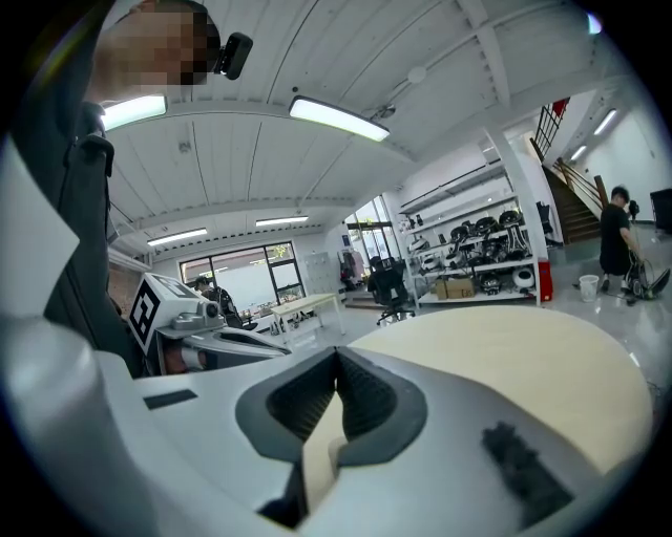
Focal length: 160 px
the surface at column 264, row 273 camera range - 4.6 meters.
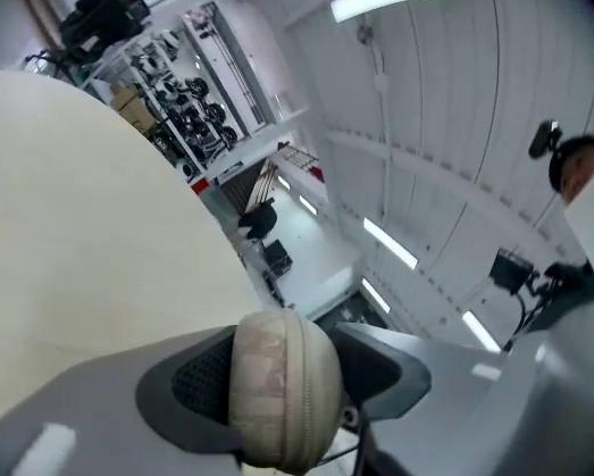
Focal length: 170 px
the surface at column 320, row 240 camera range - 5.7 meters.
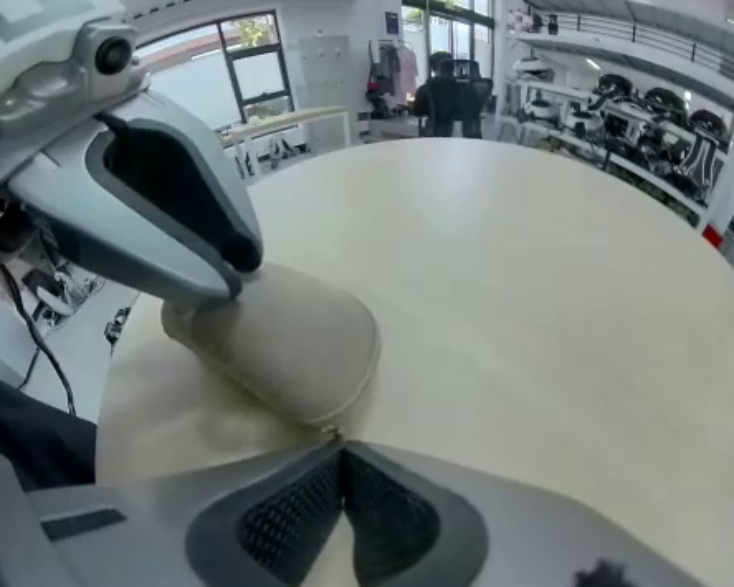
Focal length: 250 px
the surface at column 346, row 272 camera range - 0.2 meters.
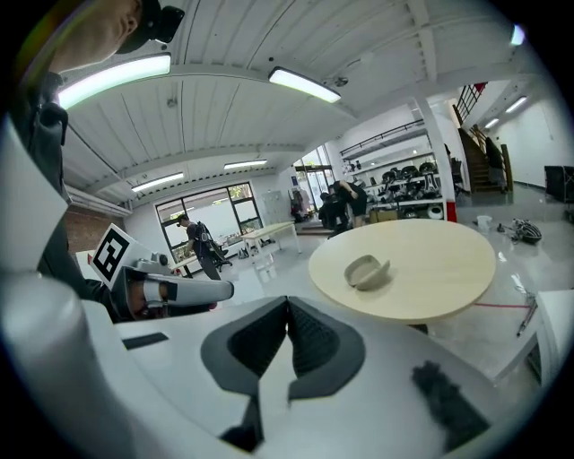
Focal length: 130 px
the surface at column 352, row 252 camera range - 0.7 meters.
